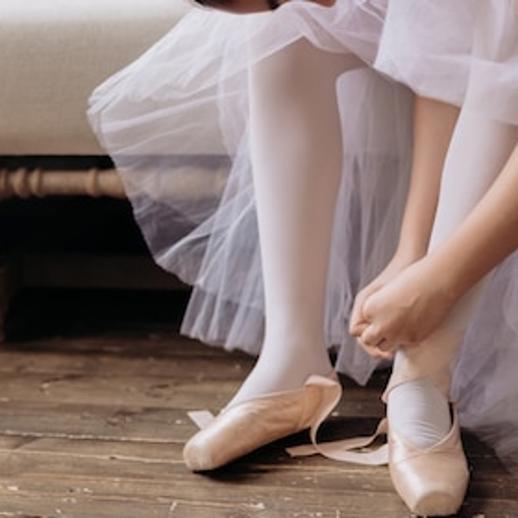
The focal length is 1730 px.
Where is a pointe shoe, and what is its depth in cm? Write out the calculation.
Location: (261, 422)
Edge pixels: (185, 456), (341, 387)
Size in the image = √((341 − 185)² + (456 − 387)²) = 171 px
Physical size ≈ 20.0 cm
Depth = focal length × physical size / size in the image = 1730 × 20.0 / 171 = 202.3 cm
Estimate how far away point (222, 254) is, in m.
2.215
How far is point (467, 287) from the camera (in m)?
1.902
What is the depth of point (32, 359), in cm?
241.5
